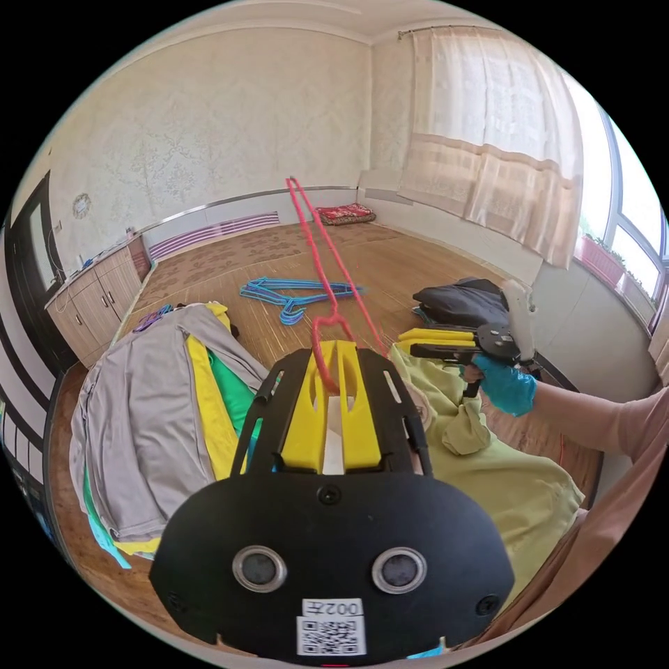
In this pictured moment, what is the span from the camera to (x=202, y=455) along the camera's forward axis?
0.837 ft

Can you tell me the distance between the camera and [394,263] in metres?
0.98

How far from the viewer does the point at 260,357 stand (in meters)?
0.48

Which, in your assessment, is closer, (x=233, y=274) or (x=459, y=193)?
(x=233, y=274)

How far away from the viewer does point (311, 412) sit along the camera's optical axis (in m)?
0.08

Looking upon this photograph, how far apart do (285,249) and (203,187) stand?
1.07 meters

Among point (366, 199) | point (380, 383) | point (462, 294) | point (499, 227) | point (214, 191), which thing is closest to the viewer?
point (380, 383)

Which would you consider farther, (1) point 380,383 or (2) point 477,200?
(2) point 477,200

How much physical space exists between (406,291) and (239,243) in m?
1.31

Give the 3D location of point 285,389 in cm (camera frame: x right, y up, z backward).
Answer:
(-2.4, -2.3, -8.7)

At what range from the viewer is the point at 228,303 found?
26.75 inches

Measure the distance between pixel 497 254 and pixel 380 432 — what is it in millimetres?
1594

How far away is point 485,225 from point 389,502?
1.65 meters

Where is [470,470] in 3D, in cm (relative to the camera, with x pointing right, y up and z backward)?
(22.7, -22.1, -24.2)

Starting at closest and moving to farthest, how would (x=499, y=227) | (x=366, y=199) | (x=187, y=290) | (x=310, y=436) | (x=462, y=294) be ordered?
(x=310, y=436)
(x=462, y=294)
(x=187, y=290)
(x=499, y=227)
(x=366, y=199)

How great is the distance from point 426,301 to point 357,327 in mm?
227

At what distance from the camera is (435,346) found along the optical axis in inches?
8.55

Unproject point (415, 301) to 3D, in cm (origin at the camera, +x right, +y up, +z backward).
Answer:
(29.7, 14.4, -69.9)

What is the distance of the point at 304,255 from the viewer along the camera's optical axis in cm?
103.9

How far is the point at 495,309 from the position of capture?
495 mm

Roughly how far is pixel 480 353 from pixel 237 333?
573 mm

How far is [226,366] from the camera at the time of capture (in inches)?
16.07

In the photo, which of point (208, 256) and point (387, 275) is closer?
point (387, 275)
